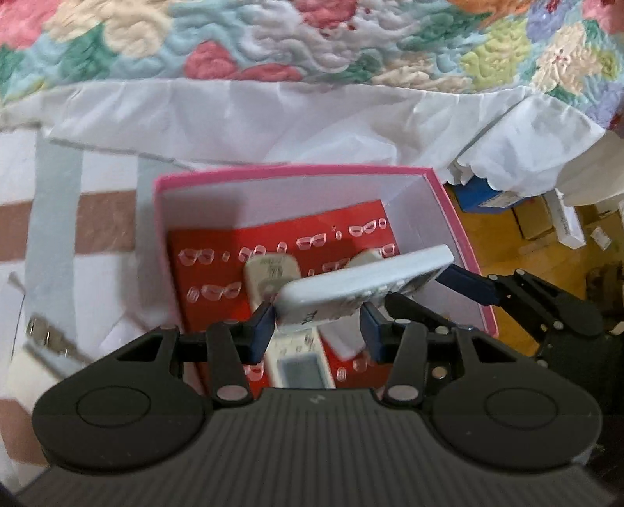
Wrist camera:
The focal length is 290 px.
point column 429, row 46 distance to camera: 19.9 centimeters
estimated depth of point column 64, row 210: 21.6 centimeters
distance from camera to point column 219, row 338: 8.7 centimeters
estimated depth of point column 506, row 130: 37.0 centimeters
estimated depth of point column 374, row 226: 33.2 centimeters
